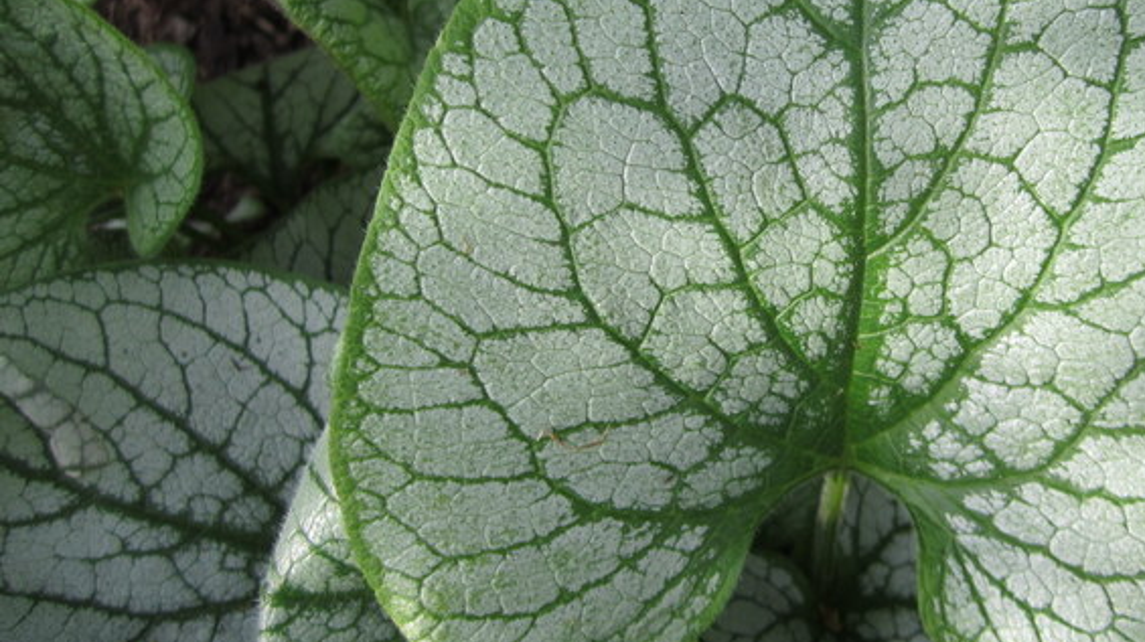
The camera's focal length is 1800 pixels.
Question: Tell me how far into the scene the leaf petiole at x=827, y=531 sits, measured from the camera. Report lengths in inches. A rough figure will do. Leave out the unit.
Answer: 10

